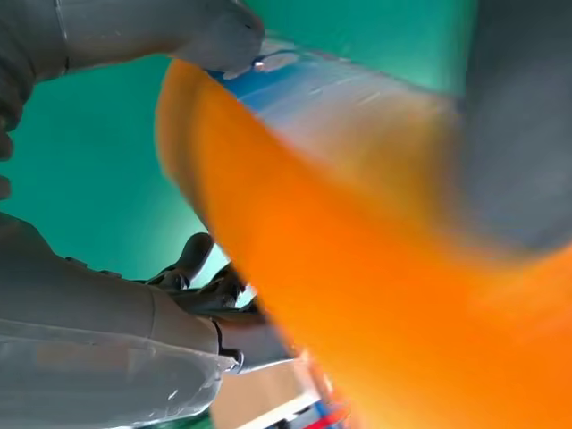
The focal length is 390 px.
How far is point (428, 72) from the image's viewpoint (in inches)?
14.72

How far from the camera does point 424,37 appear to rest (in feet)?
1.122

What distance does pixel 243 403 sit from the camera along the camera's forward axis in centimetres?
85.3

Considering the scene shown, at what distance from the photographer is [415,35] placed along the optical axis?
33.8 cm

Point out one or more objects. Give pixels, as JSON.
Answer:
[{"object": "bottle", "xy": [394, 268]}]
